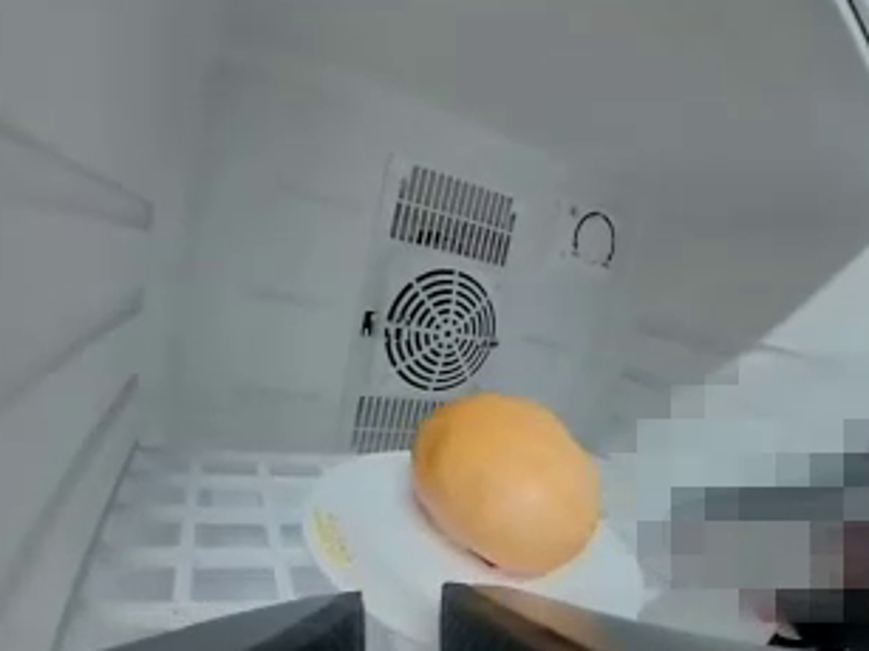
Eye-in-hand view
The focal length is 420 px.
Q: Can you estimate how wide the fan grille at (440, 321) actually is (millimeters)? Tell me briefly.
A: It's about 79 mm across.
Q: Tell me how far into the scene the food at (502, 476) sits, measured from the camera. [millimeters] Tell me briefly.
A: About 151 mm.
Q: Not the pixel distance, the real one: how far is the food at (502, 476) from the white plate at (369, 536) (millimeters)? Tell me briefly.
A: Close to 64 mm.
